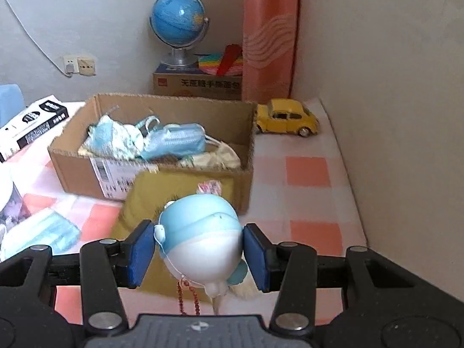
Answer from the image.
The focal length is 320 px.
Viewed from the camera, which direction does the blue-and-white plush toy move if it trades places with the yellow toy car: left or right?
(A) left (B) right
(B)
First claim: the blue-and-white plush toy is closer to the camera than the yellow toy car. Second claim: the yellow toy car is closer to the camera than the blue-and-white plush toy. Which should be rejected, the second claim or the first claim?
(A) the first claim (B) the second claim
(B)
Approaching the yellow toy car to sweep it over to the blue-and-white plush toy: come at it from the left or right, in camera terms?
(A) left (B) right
(B)
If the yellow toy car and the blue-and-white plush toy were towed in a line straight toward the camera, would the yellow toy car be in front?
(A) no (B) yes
(A)
